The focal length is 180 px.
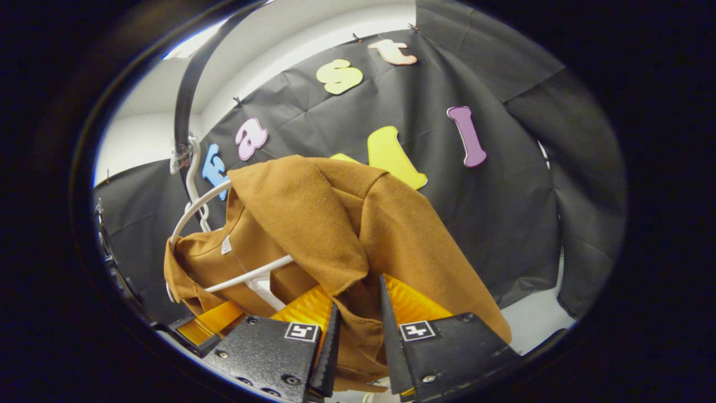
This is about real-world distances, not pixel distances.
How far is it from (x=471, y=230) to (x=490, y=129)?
0.526 metres

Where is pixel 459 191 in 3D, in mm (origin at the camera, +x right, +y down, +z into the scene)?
(398, -68, 645)

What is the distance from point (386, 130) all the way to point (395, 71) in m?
0.372

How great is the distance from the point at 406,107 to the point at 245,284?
77.8 cm

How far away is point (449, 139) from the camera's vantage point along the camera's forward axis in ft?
1.999

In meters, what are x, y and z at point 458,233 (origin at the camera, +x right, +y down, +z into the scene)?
(0.421, 0.130, 0.680)

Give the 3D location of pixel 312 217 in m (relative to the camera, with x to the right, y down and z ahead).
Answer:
(-0.030, 0.008, 0.113)

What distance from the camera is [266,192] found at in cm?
11.2

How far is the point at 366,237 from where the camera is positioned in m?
0.131

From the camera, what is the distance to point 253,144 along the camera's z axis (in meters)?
0.693

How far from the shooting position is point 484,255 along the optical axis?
0.688 meters

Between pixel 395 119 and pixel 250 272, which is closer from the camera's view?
pixel 250 272

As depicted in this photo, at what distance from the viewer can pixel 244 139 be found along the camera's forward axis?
2.275ft

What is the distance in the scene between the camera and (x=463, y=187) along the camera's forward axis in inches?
25.25

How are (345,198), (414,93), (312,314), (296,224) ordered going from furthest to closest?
(414,93) > (345,198) > (296,224) > (312,314)

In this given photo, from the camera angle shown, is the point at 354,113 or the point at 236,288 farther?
the point at 354,113

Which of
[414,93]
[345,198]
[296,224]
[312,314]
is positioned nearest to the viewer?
[312,314]

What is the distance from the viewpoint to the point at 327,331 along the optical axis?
0.069 metres

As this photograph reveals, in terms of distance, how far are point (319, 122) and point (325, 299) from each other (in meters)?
0.734

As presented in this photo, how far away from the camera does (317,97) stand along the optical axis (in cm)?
64.7

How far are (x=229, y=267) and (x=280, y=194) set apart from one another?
0.379 ft

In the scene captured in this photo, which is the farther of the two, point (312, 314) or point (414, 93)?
point (414, 93)

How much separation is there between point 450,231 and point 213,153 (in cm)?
124.2
